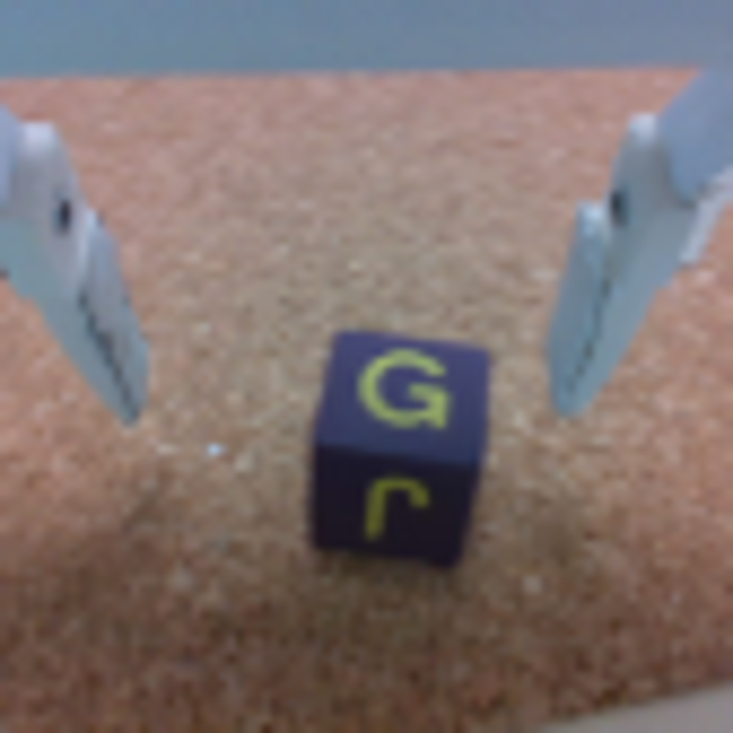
How far back from the lens is pixel <615, 658>?
=> 18.8cm
How far back from the lens is pixel <266, 135>?
=> 31.9cm
How far back from the lens is pixel <431, 135>?
=> 32.5cm
How far back from the lens is the dark blue cube at <405, 440>?
=> 18.1cm
